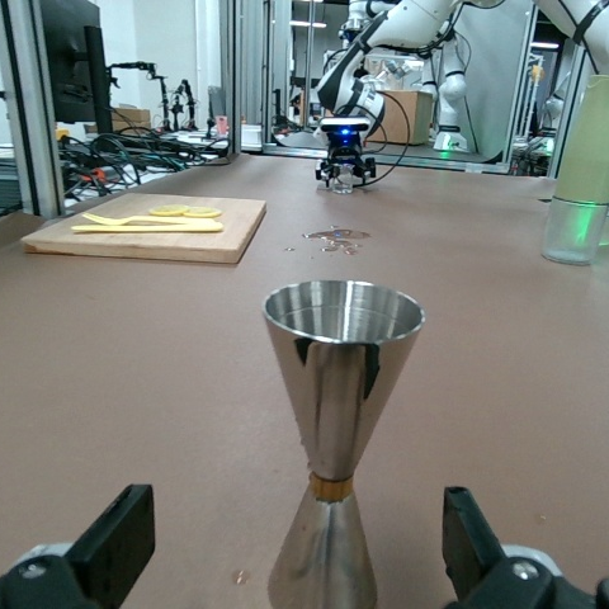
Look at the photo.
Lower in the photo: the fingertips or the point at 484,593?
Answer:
In the photo, the point at 484,593 appears lower than the fingertips.
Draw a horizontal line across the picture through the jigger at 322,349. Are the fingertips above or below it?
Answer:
The fingertips appear below the jigger at 322,349 in the picture.
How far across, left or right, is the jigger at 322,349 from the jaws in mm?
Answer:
The left-right offset of the jigger at 322,349 with respect to the end effector is 8 millimetres to the right.
